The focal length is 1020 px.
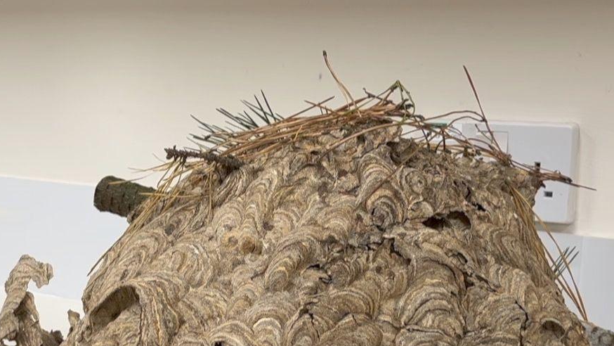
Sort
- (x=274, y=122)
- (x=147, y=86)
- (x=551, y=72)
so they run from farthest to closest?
(x=147, y=86) → (x=551, y=72) → (x=274, y=122)

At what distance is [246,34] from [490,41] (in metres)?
0.37

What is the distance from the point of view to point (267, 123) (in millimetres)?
1062

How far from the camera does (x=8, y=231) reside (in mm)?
1765

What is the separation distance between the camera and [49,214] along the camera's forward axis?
5.59ft

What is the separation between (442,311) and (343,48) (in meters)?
0.68

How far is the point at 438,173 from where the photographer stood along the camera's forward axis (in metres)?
0.90

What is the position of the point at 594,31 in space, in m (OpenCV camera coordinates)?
(0.34, -0.17, 1.24)

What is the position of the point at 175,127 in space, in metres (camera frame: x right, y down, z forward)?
(-0.20, -0.07, 1.58)

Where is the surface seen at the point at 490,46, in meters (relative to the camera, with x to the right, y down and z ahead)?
(0.23, -0.16, 1.30)

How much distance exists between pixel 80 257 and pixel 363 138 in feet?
2.85

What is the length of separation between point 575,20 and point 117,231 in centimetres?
77

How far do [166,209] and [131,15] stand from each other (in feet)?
2.23

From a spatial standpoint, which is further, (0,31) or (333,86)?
(0,31)

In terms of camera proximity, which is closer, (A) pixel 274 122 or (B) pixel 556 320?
(B) pixel 556 320

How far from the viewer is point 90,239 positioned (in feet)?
5.40

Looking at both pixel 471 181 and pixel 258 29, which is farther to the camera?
pixel 258 29

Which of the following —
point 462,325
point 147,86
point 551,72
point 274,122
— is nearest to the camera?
point 462,325

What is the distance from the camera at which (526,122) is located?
128 centimetres

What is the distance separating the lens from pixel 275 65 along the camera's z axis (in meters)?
1.47

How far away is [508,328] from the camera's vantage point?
81cm

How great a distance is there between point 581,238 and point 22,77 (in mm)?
985

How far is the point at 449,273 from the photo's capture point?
83cm
